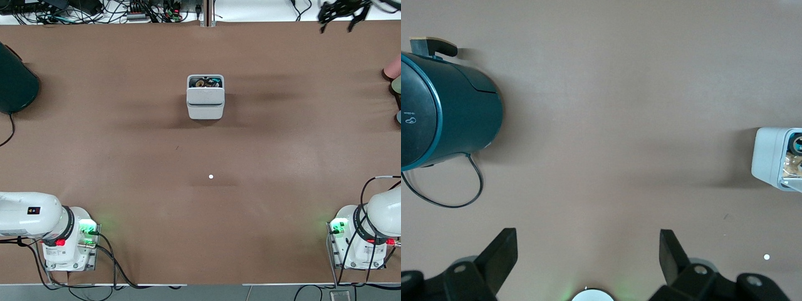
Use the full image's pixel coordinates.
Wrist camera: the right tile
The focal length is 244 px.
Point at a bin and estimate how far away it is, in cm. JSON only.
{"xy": [770, 160], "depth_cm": 59.5}
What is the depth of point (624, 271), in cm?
74.5
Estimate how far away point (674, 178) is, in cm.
69.2
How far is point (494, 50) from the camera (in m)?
0.632
